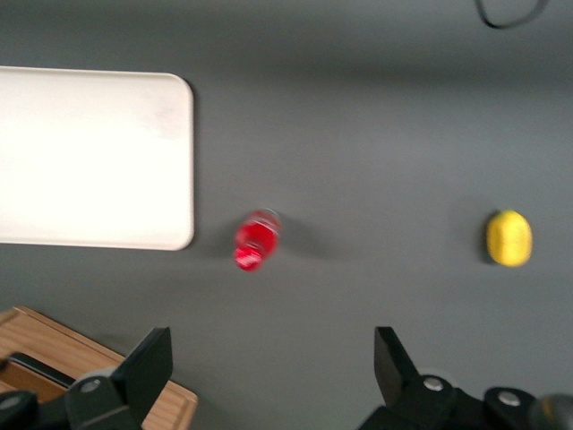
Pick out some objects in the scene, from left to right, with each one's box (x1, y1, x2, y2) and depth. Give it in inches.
- white rectangular tray: [0, 67, 193, 250], 21.0 in
- brown wooden box: [0, 307, 197, 430], 21.1 in
- red bottle: [234, 209, 280, 271], 16.2 in
- yellow lemon: [486, 211, 533, 267], 20.1 in

